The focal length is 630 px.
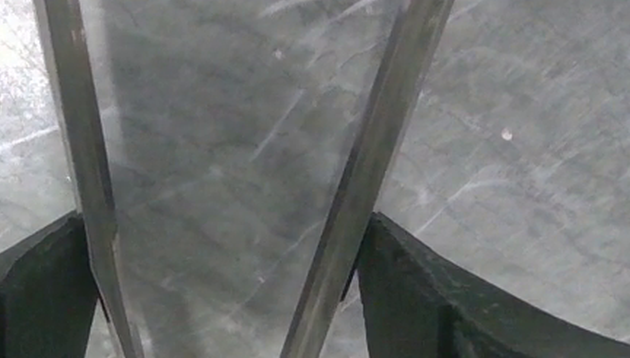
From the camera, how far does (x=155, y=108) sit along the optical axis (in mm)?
139

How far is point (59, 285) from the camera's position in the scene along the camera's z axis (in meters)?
0.117

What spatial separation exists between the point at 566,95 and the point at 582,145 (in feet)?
0.047

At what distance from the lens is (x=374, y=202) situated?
0.519ft

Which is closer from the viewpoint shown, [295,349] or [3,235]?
[3,235]

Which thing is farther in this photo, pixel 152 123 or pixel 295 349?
pixel 295 349

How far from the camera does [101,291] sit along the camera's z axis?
15.8 centimetres

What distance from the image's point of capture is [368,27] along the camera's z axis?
0.138 m

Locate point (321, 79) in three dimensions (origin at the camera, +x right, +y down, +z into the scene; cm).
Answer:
(0.1, -2.2, 14.2)

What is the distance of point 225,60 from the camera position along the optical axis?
13.7cm

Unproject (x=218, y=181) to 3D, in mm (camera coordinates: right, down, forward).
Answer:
(-23, 1, 149)

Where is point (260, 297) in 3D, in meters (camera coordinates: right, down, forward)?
(-0.015, 0.031, 0.165)

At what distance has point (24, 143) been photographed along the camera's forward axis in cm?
13.8

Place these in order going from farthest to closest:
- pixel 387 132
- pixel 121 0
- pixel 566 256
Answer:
pixel 566 256 > pixel 387 132 > pixel 121 0

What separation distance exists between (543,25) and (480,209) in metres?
0.047

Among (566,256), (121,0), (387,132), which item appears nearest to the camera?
(121,0)

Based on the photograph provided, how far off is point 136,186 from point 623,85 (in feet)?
0.384

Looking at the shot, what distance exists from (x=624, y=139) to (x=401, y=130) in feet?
0.184

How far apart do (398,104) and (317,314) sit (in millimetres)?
61

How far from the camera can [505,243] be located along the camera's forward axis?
16.9cm

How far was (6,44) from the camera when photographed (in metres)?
0.127

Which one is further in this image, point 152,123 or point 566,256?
point 566,256

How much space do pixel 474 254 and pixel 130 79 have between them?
98 millimetres
